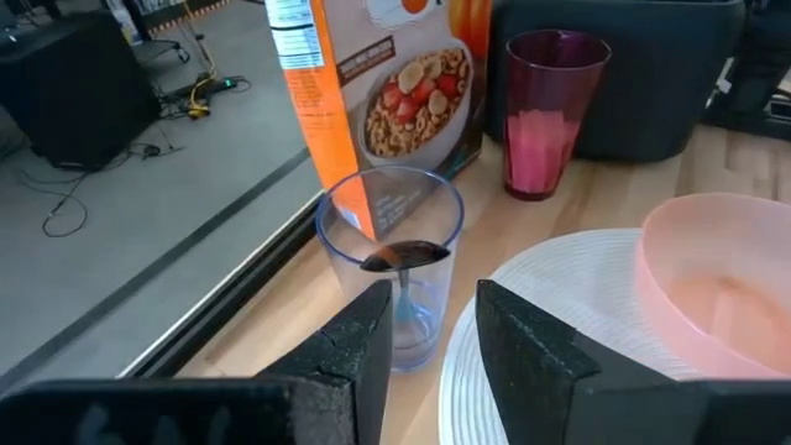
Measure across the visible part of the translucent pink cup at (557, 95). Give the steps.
Real size ≈ 16.0 cm
Opposite edges: (555, 186), (559, 29)
Size in the image = √((559 - 555)² + (186 - 29)²) = 157 px
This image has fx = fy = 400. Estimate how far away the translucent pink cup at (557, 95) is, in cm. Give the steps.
Distance from the camera = focal length × real size / size in the image = 400 × 16.0 / 157 = 40.8 cm
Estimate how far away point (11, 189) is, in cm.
197.2
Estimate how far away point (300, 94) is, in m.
0.314
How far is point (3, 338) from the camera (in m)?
1.365
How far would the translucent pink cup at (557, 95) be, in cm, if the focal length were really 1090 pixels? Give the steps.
Distance from the camera = focal length × real size / size in the image = 1090 × 16.0 / 157 = 111.1 cm
